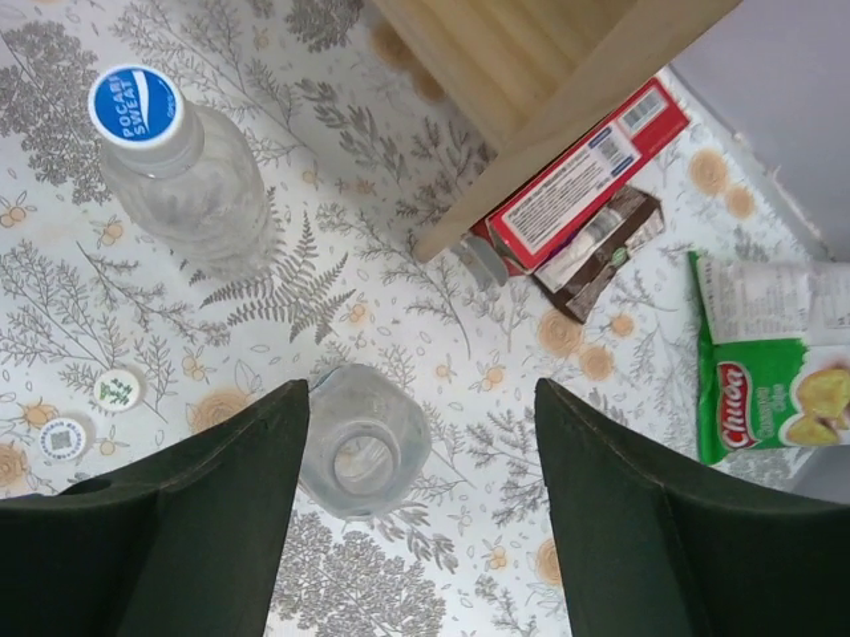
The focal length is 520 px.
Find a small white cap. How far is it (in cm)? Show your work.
Pixel: (116, 392)
Endpoints: (93, 390), (141, 390)
Apparent span = 141 - 93 = 48 px
Physical span: about 3.0 cm
Depth = focal length * physical span / apparent span = 520 * 3.0 / 48 = 32.5 cm
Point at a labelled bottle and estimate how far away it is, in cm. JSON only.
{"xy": [178, 165], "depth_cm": 18.8}
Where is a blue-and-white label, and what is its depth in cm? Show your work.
Pixel: (134, 100)
Endpoints: (119, 135), (150, 72)
Apparent span = sqrt((150 - 119)^2 + (135 - 72)^2) = 70 px
Physical span: about 2.3 cm
Depth = focal length * physical span / apparent span = 520 * 2.3 / 70 = 17.1 cm
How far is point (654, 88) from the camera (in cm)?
41.1
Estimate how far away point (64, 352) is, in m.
0.350
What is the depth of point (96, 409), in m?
0.352
